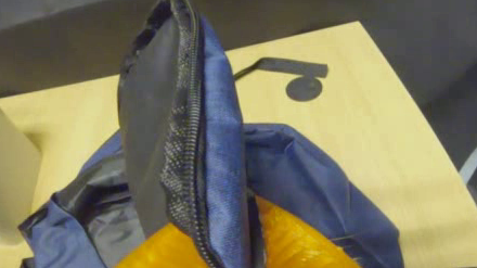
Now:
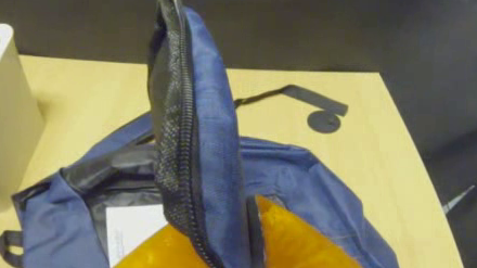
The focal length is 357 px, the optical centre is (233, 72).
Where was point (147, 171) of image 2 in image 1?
[122, 181]
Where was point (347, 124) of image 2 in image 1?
[329, 85]
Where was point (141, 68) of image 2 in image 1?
[115, 80]
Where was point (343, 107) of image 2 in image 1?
[322, 68]
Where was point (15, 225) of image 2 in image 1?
[29, 252]
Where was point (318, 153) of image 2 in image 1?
[300, 126]
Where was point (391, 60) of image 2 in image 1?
[367, 4]
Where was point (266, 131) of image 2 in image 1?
[245, 113]
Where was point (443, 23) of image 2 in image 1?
out of view
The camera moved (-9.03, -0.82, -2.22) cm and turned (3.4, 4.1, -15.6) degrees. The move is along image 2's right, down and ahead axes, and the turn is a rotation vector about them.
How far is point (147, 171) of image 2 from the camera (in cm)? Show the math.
Same point in image 1: (122, 181)
Lens distortion: too large to triangulate
Depth ≈ 39.0 cm
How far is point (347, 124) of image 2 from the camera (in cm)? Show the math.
Same point in image 1: (329, 85)
Lens distortion: too large to triangulate
Depth ≈ 55.6 cm
